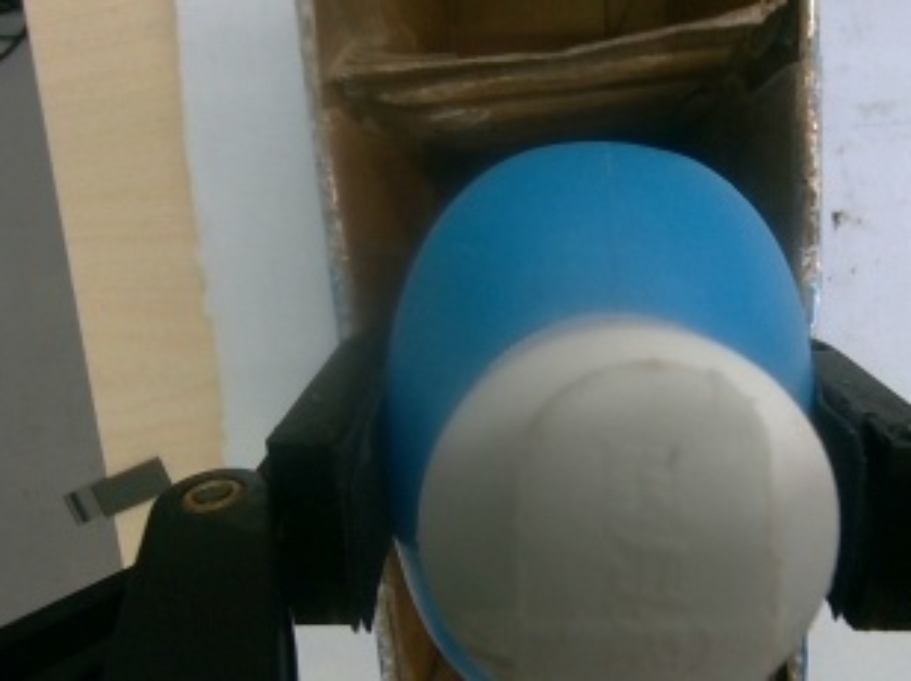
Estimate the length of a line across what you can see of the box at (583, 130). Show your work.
Actual span: about 10.3 cm
Edge pixels: (319, 152), (813, 111)
Span in the image = sqrt((813 - 319)^2 + (152 - 111)^2) = 496 px
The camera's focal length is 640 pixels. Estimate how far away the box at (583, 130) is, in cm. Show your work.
Distance = focal length * actual span / span in the image = 640 * 10.3 / 496 = 13.3 cm
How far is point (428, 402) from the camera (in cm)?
7.8
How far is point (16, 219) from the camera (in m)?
1.027
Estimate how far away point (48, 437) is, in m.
1.073
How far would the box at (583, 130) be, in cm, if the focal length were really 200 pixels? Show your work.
Distance = focal length * actual span / span in the image = 200 * 10.3 / 496 = 4.2 cm
